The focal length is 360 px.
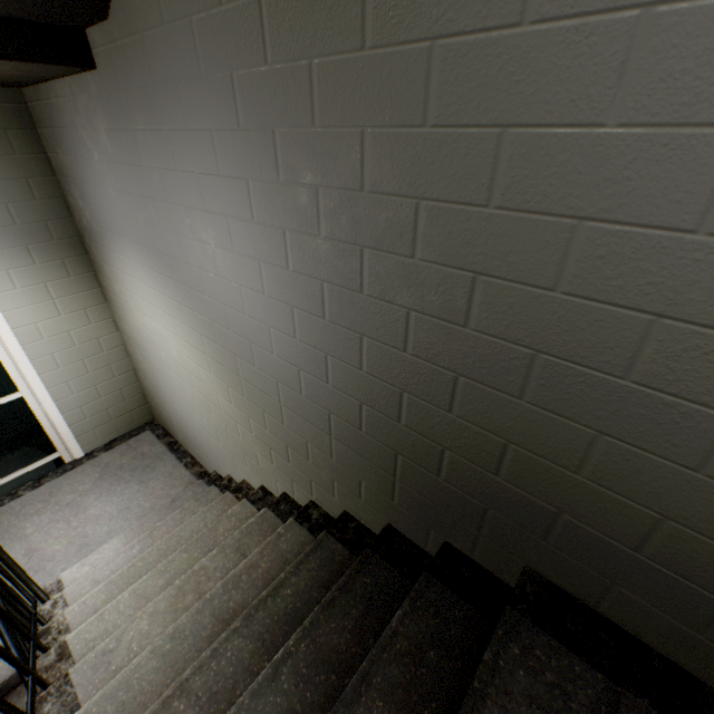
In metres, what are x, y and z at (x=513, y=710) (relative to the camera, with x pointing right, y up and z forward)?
(0.43, -0.96, 0.97)

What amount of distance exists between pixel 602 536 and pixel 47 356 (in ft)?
14.6

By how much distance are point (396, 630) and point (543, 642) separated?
48 cm

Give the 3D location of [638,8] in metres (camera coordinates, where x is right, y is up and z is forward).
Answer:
(0.47, 0.58, 0.59)

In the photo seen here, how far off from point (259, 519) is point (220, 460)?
1.15m

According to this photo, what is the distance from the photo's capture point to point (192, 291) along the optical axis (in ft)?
7.26

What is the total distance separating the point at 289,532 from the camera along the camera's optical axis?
2137 millimetres

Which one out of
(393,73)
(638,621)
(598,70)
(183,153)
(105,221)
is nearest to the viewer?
(598,70)

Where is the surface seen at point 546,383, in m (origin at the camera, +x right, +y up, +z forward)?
(0.51, -0.07, 0.97)

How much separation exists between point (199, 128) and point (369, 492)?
5.99 ft

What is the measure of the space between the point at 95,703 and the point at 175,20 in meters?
2.75

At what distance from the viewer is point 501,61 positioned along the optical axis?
2.44 feet

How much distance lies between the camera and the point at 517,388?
1.03 m

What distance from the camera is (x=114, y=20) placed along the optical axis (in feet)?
5.18

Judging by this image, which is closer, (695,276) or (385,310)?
(695,276)

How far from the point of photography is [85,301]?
353cm

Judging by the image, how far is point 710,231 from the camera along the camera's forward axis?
65 cm

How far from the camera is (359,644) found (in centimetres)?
139

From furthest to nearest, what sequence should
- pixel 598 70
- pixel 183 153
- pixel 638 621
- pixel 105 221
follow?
pixel 105 221 → pixel 183 153 → pixel 638 621 → pixel 598 70

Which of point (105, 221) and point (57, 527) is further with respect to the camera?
point (57, 527)

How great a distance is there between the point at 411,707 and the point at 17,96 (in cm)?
444

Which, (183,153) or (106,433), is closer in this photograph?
(183,153)

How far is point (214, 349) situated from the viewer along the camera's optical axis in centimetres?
236
